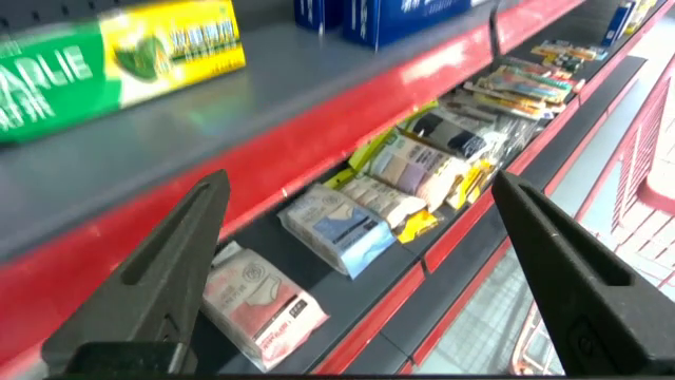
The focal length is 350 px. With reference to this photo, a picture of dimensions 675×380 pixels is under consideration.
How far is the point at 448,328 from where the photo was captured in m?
1.085

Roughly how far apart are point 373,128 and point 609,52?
155.1cm

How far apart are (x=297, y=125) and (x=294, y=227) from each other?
487 millimetres

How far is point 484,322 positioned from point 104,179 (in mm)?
1181

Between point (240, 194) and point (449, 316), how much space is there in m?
0.971

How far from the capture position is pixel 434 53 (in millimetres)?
296

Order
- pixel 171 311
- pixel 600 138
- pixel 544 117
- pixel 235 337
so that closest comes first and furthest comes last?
pixel 171 311
pixel 235 337
pixel 544 117
pixel 600 138

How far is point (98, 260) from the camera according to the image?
161 mm

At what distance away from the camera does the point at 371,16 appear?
272 mm

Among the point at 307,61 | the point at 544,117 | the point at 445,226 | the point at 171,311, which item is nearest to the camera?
the point at 171,311

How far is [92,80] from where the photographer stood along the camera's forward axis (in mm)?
205

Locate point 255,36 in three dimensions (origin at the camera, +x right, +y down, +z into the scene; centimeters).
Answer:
(-7.8, -15.0, 32.4)

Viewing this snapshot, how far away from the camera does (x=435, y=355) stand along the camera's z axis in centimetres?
103.2

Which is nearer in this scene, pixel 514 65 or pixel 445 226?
pixel 445 226

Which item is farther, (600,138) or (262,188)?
(600,138)

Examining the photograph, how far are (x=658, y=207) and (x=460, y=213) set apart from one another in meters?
0.320

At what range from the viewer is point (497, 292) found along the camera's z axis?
3.860 feet

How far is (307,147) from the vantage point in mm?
226

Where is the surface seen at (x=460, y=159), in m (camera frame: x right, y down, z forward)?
(0.258, -0.075, 0.726)

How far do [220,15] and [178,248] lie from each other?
204 millimetres

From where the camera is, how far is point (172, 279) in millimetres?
84

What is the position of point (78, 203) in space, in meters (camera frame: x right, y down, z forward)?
(-0.124, 0.004, 0.164)
